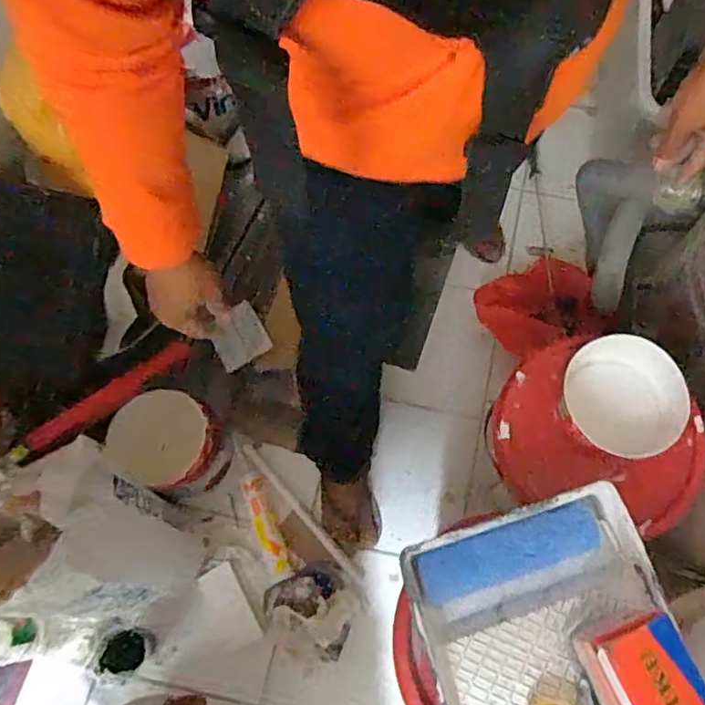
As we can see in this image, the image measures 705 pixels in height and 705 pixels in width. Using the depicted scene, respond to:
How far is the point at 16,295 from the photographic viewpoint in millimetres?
886

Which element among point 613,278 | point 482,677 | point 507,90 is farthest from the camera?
point 613,278

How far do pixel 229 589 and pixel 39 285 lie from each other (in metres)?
0.616

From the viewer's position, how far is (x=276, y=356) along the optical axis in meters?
1.142

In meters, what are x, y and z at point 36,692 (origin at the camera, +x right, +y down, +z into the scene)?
(-0.520, 0.569, 1.066)

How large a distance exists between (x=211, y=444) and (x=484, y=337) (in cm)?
60.4

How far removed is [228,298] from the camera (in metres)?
1.087

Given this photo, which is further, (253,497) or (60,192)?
(253,497)

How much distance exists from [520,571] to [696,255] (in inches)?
23.30

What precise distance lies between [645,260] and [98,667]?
114.5 centimetres

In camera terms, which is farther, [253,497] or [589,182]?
[253,497]

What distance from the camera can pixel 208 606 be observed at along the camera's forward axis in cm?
108.8

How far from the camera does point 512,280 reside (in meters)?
1.173

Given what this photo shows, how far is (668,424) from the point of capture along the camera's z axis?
0.788 metres

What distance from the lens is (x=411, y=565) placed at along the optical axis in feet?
2.306

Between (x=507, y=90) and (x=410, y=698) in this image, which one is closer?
(x=507, y=90)

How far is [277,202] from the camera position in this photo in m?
1.140

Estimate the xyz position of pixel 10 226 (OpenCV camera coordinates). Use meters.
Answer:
(-0.478, -0.182, 0.878)

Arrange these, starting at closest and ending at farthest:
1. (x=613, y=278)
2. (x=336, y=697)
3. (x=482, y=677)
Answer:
1. (x=482, y=677)
2. (x=613, y=278)
3. (x=336, y=697)

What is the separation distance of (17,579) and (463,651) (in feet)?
1.928

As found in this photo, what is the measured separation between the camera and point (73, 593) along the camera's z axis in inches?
32.42

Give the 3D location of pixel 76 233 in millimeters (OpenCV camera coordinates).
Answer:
(-433, -194, 975)

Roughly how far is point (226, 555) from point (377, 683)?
35.3cm
